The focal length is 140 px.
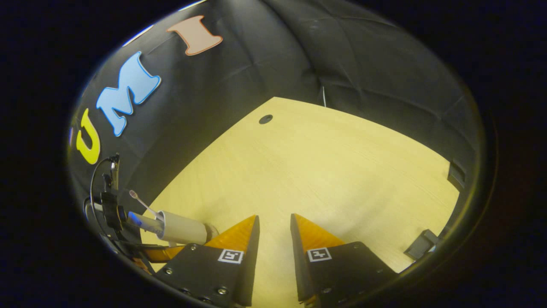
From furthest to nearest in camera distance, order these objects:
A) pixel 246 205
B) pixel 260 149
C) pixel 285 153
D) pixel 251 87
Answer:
pixel 251 87 > pixel 260 149 > pixel 285 153 > pixel 246 205

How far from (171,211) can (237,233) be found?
485 millimetres

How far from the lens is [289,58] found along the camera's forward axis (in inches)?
18.13

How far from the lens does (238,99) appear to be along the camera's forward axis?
54.8cm

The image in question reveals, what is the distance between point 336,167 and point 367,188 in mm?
83

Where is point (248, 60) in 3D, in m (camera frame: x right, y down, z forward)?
(-0.109, -0.487, 0.457)

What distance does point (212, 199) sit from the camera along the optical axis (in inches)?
13.40

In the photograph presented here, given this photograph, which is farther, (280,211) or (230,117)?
(230,117)

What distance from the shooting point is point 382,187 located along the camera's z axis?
0.184 metres

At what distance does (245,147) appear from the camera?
1.423 feet

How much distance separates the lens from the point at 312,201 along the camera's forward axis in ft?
0.764

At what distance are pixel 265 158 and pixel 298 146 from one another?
9.3cm

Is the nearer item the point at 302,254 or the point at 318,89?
the point at 302,254

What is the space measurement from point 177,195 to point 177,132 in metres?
0.291

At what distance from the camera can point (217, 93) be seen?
0.480 meters

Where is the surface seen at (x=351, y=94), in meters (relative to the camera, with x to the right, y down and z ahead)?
(0.320, -0.298, 0.445)

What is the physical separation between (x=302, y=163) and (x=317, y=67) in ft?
1.704

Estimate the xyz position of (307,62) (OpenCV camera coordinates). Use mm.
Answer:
(158, -498, 474)

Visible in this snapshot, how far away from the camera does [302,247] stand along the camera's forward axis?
79mm

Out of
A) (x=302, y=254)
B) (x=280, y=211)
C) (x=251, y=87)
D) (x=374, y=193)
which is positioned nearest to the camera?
(x=302, y=254)

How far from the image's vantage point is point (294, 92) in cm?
60.7

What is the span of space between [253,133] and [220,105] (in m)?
0.224

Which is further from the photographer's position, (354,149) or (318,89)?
(318,89)
